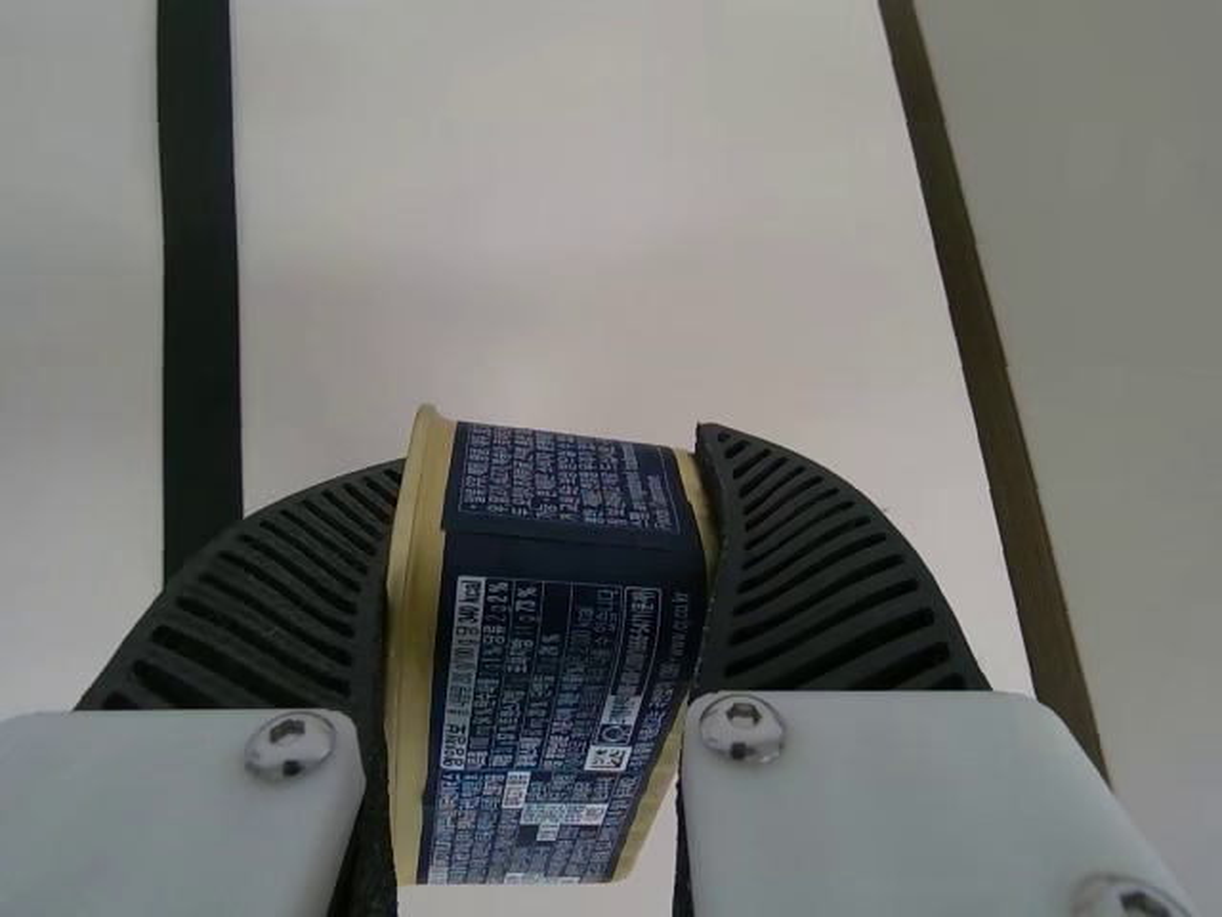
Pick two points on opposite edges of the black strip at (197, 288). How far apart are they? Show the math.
Actual size ≈ 2.3 cm
Edge pixels: (166, 289), (238, 288)
Size in the image = √((238 - 166)² + (289 - 288)²) = 72 px
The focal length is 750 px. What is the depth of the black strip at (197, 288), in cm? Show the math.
Depth = focal length × actual size / size in the image = 750 × 2.3 / 72 = 24.0 cm
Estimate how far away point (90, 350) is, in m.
0.242
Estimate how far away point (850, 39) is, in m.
0.345
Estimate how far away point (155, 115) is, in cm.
26.2
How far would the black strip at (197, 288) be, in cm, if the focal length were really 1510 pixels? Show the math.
Depth = focal length × actual size / size in the image = 1510 × 2.3 / 72 = 48.2 cm
